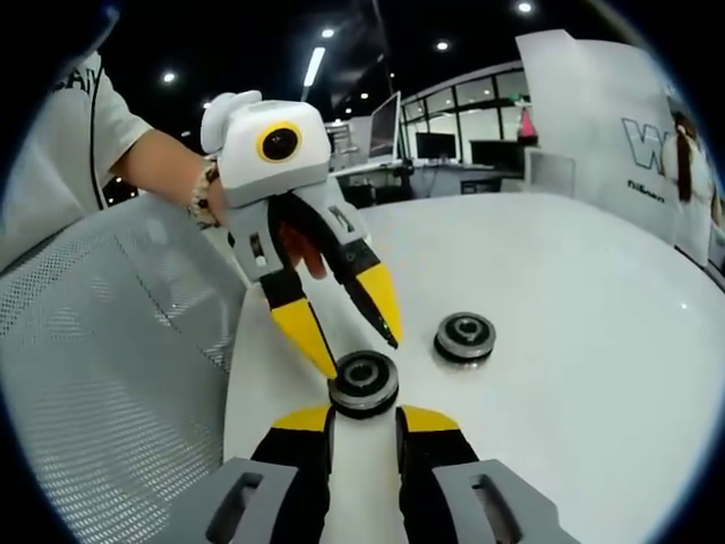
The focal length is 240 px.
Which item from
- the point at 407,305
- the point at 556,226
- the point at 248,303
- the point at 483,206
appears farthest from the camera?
the point at 483,206

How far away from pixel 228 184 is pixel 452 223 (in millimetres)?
402

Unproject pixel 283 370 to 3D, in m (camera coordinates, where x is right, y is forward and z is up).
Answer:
(-0.062, 0.168, -0.062)

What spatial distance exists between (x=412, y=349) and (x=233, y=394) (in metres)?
0.139

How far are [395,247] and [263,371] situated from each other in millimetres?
250

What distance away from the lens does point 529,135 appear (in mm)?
1527

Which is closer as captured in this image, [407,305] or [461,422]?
[461,422]

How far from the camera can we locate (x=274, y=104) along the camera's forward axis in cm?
10.8

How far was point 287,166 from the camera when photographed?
130 mm

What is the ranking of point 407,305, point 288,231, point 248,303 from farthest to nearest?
point 248,303, point 407,305, point 288,231

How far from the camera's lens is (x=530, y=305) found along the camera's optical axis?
19.1cm

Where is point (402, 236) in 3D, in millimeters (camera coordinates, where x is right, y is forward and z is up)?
(62, 388, 86)

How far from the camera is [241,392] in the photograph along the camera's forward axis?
0.487 feet

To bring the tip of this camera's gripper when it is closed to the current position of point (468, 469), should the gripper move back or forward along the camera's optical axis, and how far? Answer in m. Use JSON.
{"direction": "back", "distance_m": 0.077}

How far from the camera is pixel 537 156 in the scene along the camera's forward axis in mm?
1158

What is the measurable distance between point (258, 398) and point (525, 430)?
6.85 inches

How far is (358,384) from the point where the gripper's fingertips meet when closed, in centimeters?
1.1

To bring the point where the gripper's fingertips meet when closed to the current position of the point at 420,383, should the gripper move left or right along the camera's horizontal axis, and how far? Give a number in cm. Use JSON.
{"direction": "right", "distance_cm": 3.2}

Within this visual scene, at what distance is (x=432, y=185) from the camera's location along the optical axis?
2031mm

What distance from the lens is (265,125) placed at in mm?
101

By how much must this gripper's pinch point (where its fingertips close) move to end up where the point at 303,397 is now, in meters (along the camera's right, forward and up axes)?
(-0.046, 0.019, -0.011)

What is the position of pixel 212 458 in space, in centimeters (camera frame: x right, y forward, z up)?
(-10.5, 10.8, -11.7)

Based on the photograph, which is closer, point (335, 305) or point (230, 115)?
point (230, 115)

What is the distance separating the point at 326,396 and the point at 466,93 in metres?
4.328

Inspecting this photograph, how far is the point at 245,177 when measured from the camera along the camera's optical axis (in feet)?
0.395

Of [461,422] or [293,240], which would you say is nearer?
[461,422]

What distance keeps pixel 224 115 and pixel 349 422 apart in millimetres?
205
